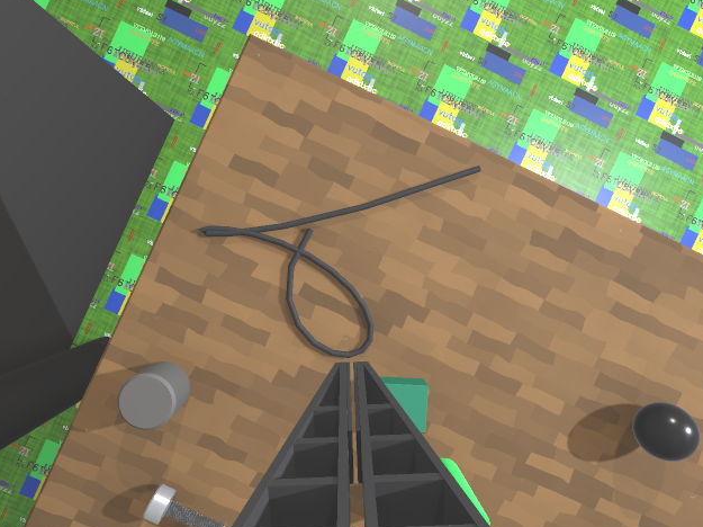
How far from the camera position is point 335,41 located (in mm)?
937

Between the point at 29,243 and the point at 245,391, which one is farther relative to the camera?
the point at 29,243

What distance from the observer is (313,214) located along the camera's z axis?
276 mm

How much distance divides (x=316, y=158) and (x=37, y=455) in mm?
1004

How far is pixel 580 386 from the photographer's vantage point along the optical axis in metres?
0.287

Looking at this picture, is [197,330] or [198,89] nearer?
[197,330]

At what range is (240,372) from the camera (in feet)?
0.906

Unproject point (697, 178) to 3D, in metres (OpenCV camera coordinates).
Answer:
(0.731, -0.179, 0.984)

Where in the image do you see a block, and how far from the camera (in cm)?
(411,398), 26.6 cm

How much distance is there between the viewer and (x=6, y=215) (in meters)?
0.583

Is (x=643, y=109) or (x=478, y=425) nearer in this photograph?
(x=478, y=425)

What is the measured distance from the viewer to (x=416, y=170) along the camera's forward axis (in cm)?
27.8

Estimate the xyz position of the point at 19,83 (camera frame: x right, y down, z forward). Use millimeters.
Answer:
(-367, -198, 511)

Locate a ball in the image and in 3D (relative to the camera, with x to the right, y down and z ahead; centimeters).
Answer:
(666, 431), at (17.6, 9.4, 26.0)

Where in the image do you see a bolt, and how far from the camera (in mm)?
[178,511], 264 mm

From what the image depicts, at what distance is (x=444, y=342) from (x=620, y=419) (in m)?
0.121

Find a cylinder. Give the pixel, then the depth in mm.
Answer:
[153, 395], 246 mm

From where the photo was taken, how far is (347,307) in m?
0.278

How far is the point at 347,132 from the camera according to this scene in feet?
0.902

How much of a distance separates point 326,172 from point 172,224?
0.095 meters

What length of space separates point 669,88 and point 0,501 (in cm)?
161.2
